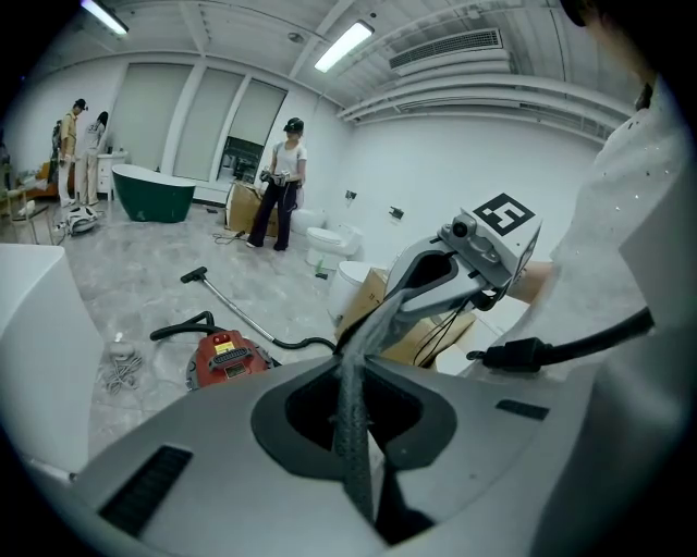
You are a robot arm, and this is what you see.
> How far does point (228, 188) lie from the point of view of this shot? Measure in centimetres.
255.0
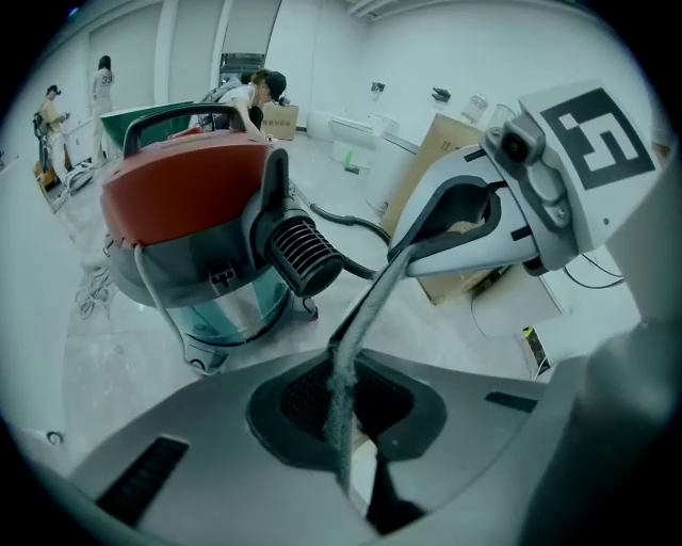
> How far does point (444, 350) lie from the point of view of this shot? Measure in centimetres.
54.0
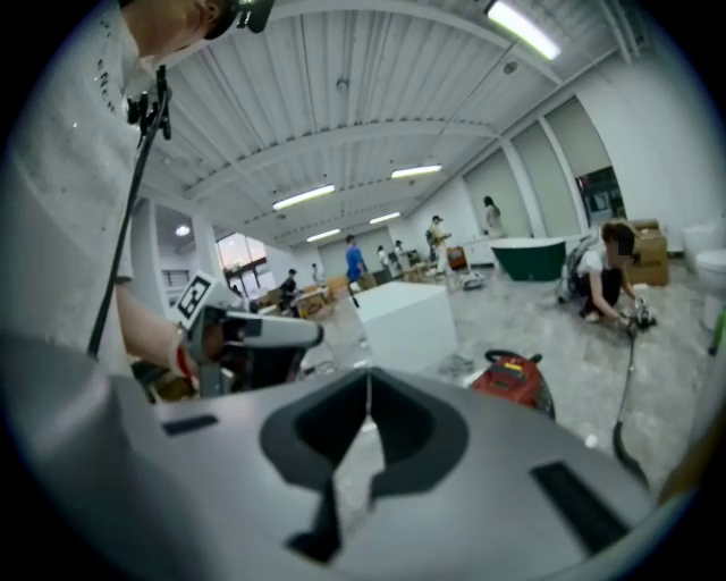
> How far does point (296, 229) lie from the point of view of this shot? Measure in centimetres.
481.0
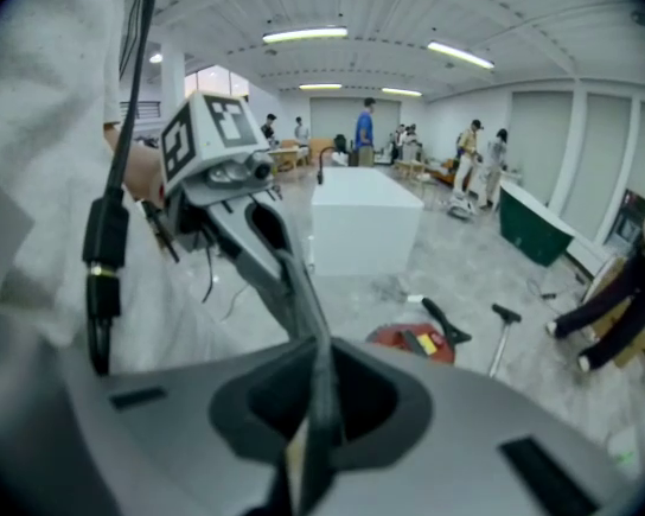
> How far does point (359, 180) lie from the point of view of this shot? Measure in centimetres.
148.3
